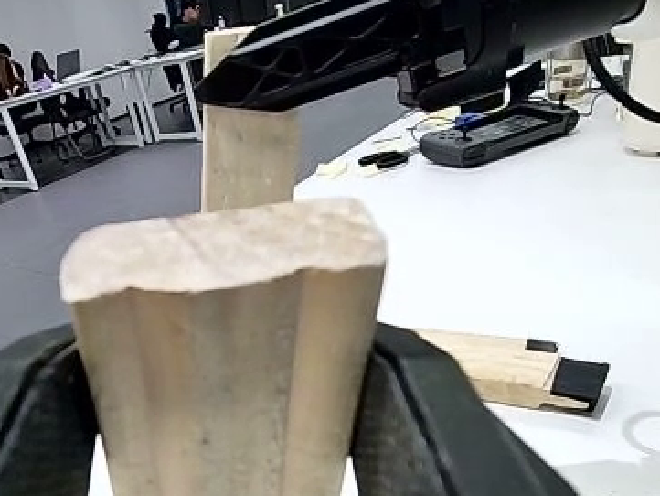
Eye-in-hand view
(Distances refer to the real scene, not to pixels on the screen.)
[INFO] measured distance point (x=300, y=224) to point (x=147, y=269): 2.3 cm
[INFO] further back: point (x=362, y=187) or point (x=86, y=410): Point (x=362, y=187)
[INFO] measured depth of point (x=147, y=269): 7.0 cm
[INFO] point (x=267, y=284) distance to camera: 6.9 cm
